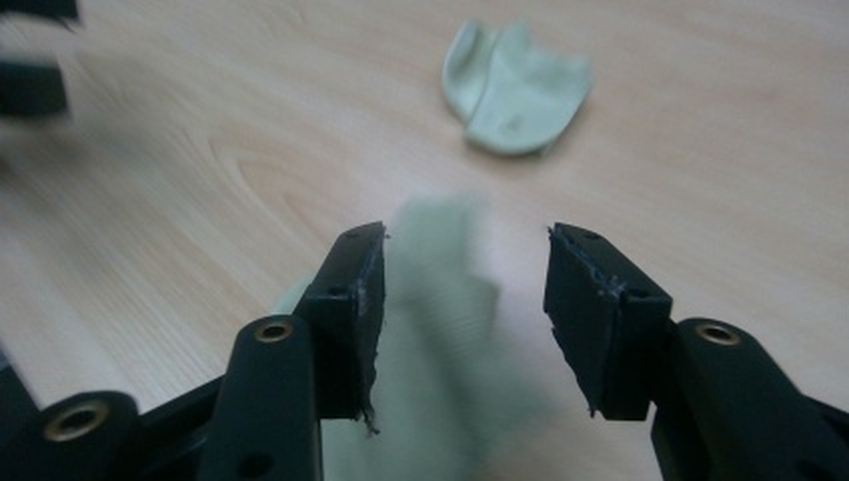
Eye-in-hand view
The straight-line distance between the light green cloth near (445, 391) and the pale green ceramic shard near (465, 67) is 0.180 m.
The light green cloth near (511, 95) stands 0.023 m high.
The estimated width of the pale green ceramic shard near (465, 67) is 0.027 m.
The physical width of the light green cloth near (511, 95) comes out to 0.077 m.
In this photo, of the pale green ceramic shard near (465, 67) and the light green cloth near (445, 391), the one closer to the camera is the light green cloth.
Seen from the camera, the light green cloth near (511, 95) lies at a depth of 0.236 m.
